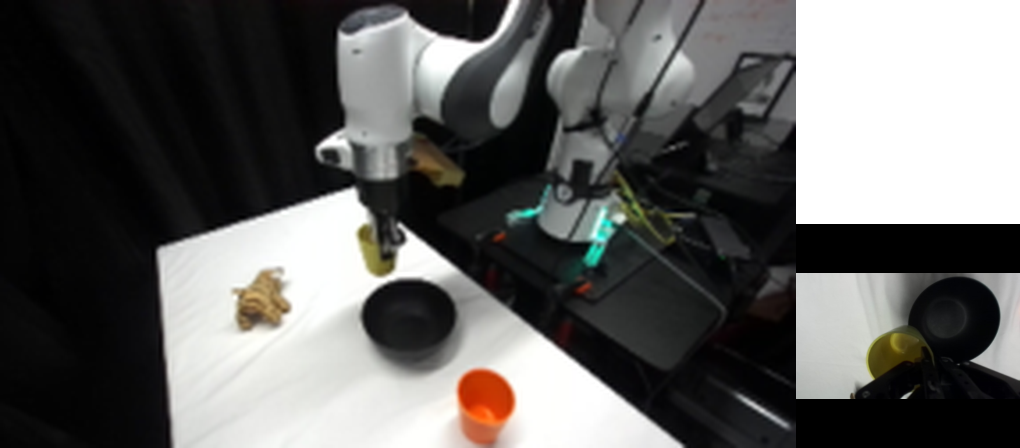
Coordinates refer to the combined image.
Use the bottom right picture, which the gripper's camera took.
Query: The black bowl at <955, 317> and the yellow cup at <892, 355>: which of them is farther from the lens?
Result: The black bowl.
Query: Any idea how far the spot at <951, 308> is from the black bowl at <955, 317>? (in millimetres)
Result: Around 24 mm.
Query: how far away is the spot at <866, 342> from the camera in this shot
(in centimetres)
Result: Around 33.0 cm.
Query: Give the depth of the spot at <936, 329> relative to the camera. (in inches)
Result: Around 11.8 in.
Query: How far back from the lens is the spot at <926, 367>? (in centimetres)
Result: Around 10.1 cm.
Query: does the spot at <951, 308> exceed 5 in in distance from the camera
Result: Yes.
